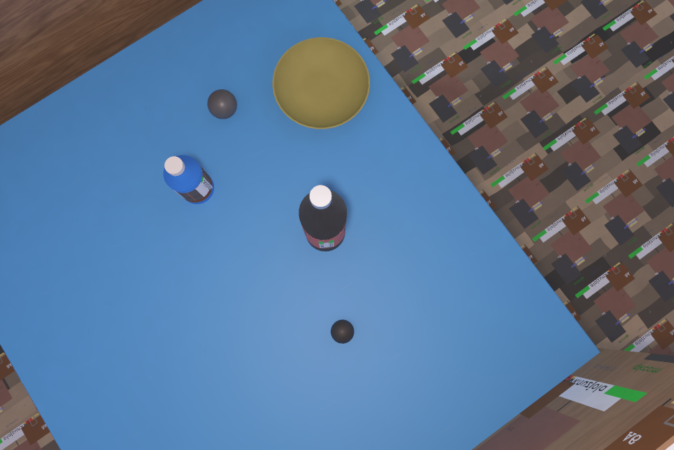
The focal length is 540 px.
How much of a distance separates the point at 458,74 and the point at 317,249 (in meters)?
1.126

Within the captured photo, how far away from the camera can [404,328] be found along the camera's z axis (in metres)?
1.003

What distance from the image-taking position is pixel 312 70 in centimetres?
108.7

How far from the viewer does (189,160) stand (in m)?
0.934

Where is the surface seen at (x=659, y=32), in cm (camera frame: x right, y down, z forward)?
(113.1, -67.3, 190.3)

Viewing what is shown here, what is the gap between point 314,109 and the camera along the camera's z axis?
107.3cm

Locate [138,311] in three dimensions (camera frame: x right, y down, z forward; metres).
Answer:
(-0.369, 0.161, 1.009)

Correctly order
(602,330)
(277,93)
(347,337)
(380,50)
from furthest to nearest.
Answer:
1. (380,50)
2. (602,330)
3. (277,93)
4. (347,337)

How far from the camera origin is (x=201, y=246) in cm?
103.0

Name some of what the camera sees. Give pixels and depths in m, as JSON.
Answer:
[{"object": "bottle", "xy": [323, 219], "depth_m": 0.805}, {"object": "bowl", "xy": [321, 83], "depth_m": 1.083}]

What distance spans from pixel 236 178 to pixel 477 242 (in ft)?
1.570

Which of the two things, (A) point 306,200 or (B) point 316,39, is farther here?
(B) point 316,39

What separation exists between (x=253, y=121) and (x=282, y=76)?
106mm

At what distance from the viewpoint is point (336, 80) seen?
3.556 ft

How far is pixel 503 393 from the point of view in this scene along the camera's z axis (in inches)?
38.71

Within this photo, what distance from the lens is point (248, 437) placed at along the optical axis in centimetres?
97.0

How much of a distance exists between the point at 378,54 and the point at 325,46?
870 millimetres

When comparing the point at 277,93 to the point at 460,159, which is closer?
the point at 277,93
